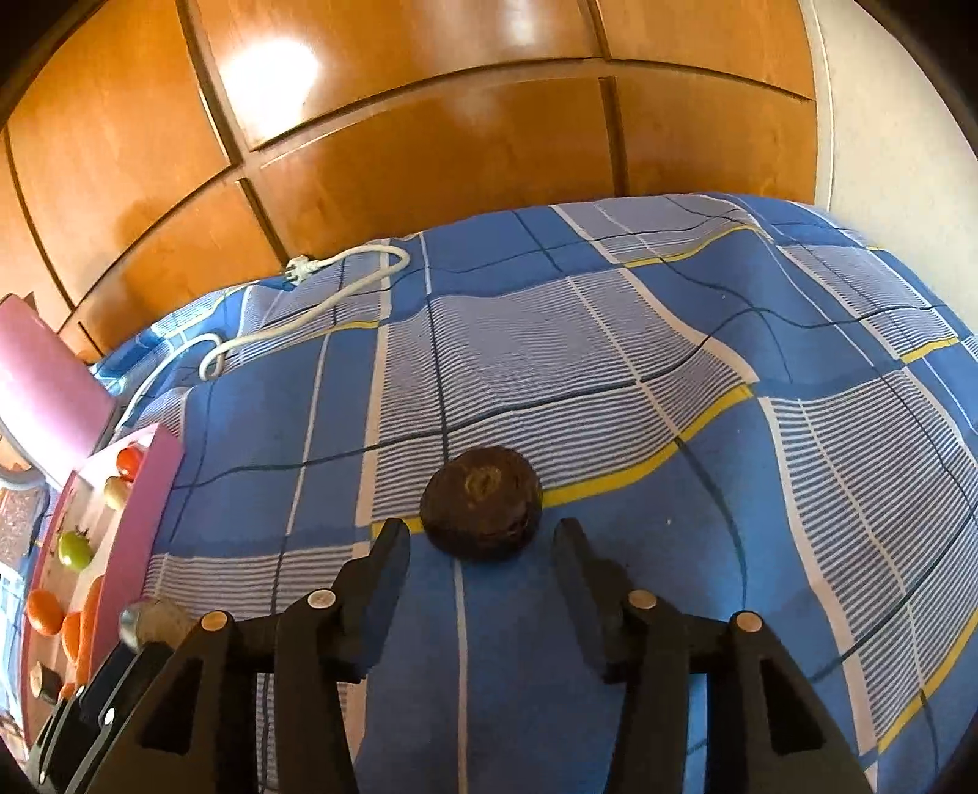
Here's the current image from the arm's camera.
the dark round brown fruit width (real) ... 4.1 cm.
the dark round brown fruit z distance from camera ... 11.8 cm.
depth at the blue checked cloth ... 13.7 cm.
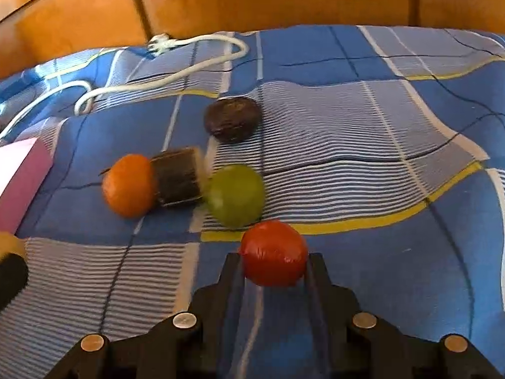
the dark round fruit located at (234, 118) width (real) ... 4.1 cm.
the dark round fruit located at (234, 118) z distance from camera ... 21.3 cm.
depth at the tomato located at (273, 251) ... 11.4 cm.
